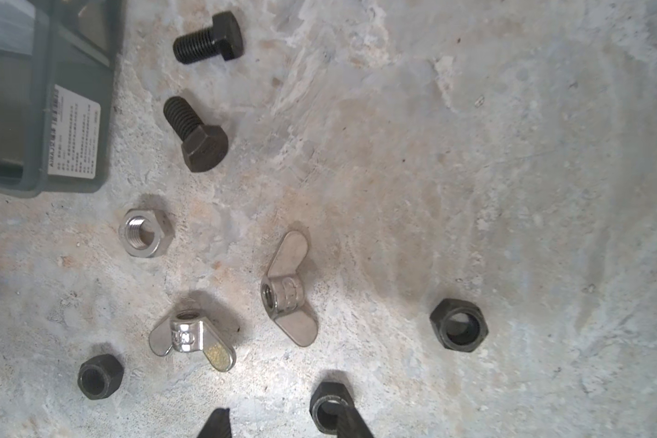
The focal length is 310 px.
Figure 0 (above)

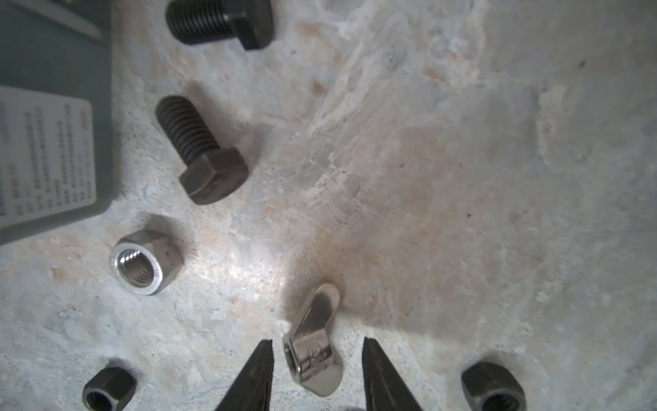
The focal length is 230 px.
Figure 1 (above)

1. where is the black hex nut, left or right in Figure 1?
Left.
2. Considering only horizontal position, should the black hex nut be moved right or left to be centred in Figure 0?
Left.
